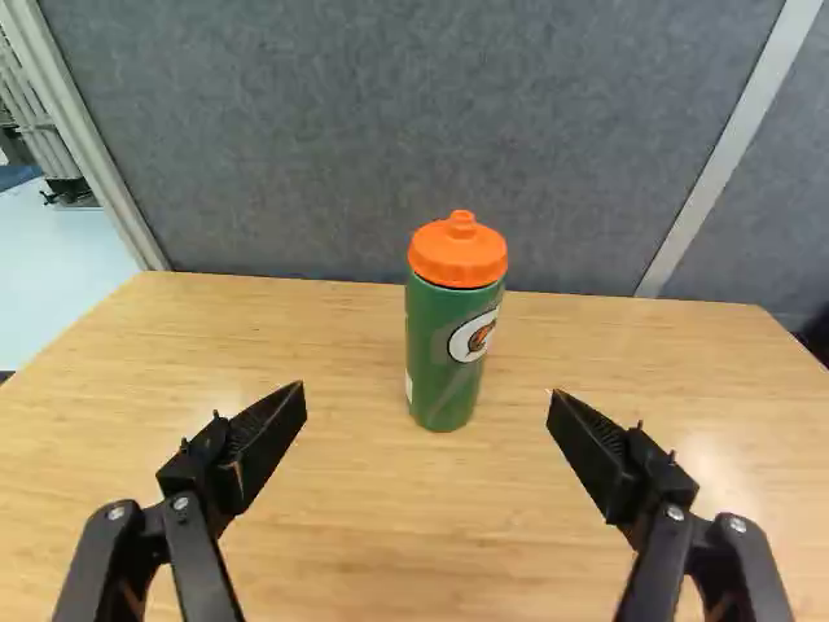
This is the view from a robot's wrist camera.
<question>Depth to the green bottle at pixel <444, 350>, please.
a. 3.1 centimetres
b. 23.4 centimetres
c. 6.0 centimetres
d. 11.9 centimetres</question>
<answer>b</answer>
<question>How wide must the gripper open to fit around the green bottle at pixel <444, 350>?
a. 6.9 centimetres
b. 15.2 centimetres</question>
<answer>a</answer>
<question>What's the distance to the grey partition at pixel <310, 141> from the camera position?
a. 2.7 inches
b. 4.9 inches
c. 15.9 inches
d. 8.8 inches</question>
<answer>c</answer>
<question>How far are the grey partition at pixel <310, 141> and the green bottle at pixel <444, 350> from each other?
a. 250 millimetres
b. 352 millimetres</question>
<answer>b</answer>
